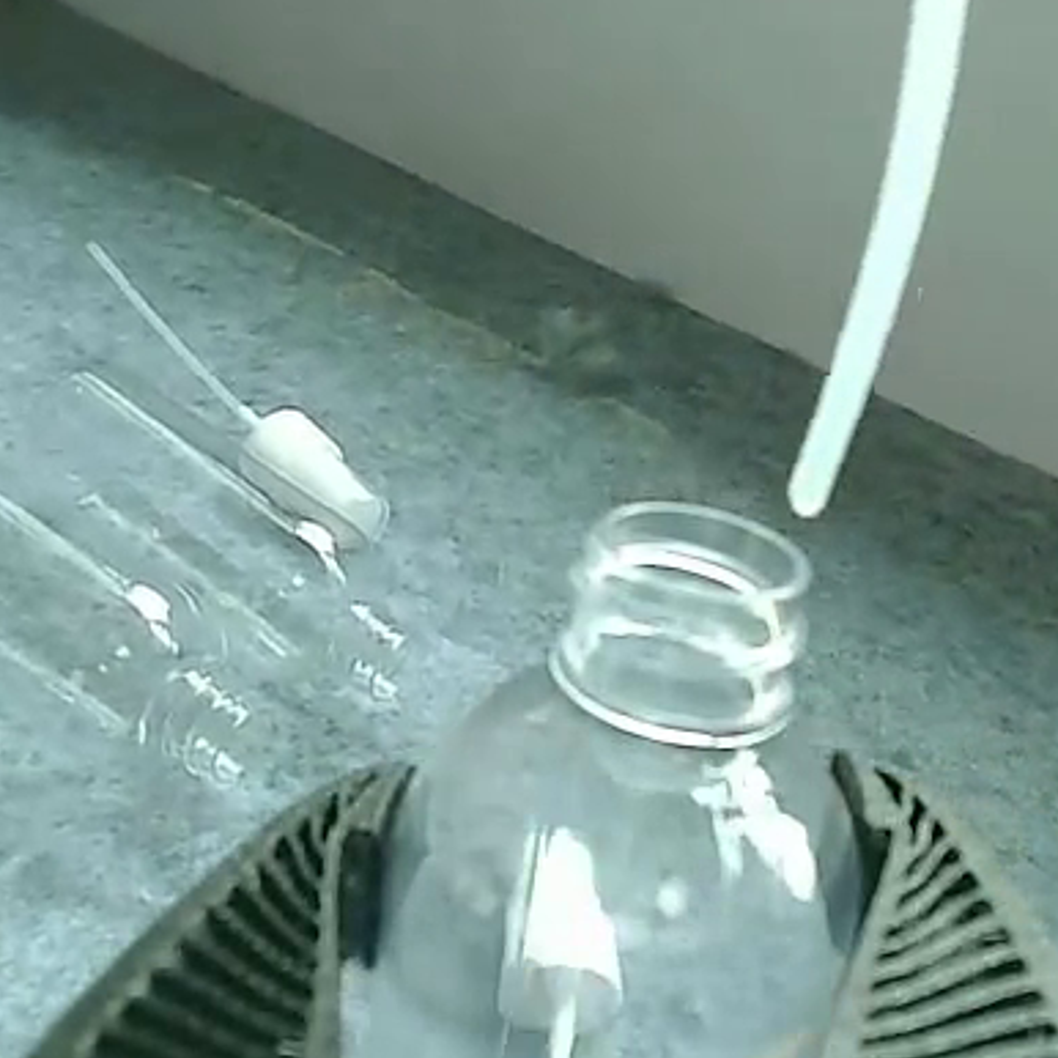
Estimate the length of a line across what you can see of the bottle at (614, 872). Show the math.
Physical size ≈ 4.0 cm
Endpoints: (394, 834), (856, 914)
Apparent size = √((856 − 394)² + (914 − 834)²) = 469 px
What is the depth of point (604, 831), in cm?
9.4
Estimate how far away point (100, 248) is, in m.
0.44
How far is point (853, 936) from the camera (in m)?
0.10
